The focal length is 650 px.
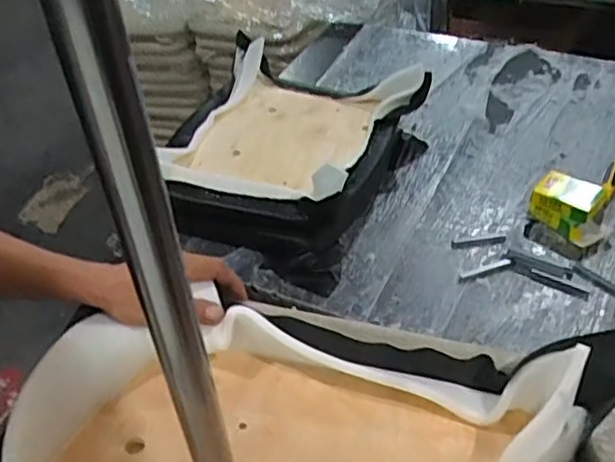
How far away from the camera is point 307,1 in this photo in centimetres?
195.5

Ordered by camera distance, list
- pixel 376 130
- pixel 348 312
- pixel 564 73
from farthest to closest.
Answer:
pixel 564 73, pixel 376 130, pixel 348 312

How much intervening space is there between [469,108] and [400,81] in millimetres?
271

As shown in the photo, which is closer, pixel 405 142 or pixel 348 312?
pixel 348 312

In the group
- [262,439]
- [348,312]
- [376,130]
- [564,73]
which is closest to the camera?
[262,439]

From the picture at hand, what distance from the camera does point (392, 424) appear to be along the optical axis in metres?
0.59

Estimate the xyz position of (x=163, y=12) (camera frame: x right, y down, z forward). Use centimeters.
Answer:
(-46.2, -70.2, 209.5)

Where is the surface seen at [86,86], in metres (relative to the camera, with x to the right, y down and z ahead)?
(-0.062, -0.040, 0.182)

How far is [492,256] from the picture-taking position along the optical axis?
47.45 inches

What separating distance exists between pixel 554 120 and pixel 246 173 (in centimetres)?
72.7

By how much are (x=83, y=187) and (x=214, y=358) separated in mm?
2160

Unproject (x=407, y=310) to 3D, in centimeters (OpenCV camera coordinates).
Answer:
(17.3, 13.7, 112.7)

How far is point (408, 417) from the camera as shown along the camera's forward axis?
1.957 ft

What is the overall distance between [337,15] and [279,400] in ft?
5.24

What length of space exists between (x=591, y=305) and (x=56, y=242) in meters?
1.95

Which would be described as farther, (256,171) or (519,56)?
(519,56)

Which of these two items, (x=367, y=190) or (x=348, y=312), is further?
(x=367, y=190)

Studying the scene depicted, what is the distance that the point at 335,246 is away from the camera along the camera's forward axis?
1.23m

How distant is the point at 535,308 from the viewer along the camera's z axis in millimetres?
1115

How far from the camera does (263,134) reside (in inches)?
53.16

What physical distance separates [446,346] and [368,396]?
3.56 inches

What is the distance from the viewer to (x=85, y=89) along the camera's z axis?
183 millimetres

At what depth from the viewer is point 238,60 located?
1.53 m
